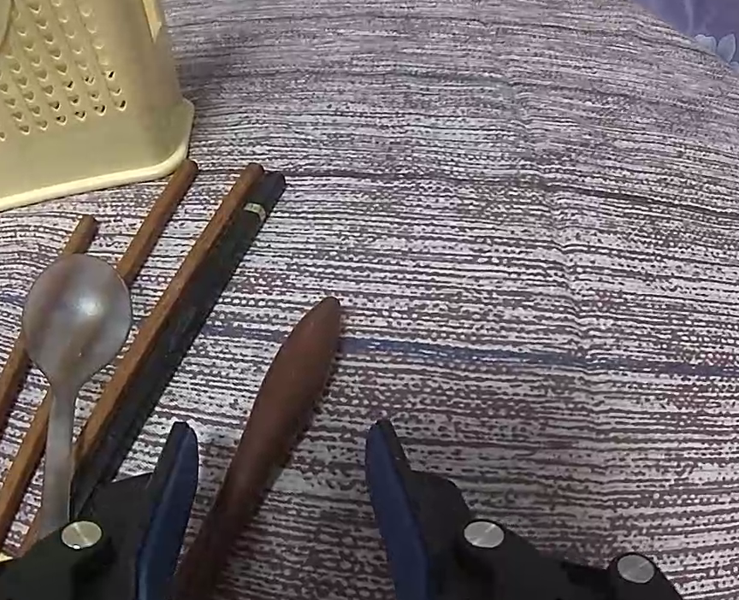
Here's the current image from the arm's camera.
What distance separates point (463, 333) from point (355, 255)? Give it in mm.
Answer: ~45 mm
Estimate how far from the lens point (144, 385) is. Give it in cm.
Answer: ~14.0 cm
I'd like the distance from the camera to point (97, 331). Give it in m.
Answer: ~0.140 m
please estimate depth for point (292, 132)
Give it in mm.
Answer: ~217 mm
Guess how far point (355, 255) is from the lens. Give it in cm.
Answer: ~17.3 cm
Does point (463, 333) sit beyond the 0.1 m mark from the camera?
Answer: yes
